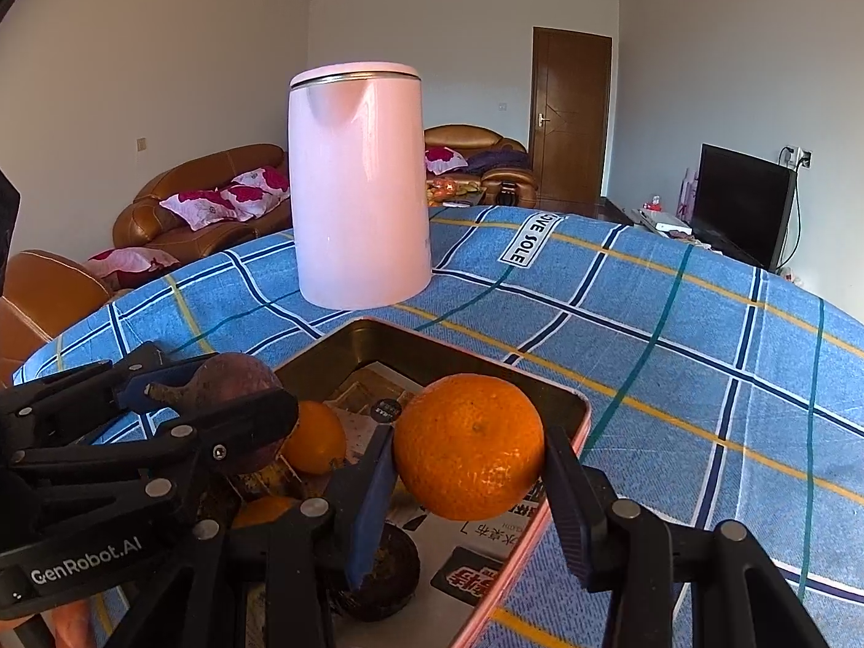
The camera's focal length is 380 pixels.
1. If the image were flipped so that up becomes down, which side of the yellowish-brown round fruit at (265, 509) would the orange at (470, 436) be on, right or left?
right
2. Which way, left or right in the camera's view, would the yellowish-brown round fruit at (265, 509) move if kicked on the side turned away from the orange at (470, 436)?
right
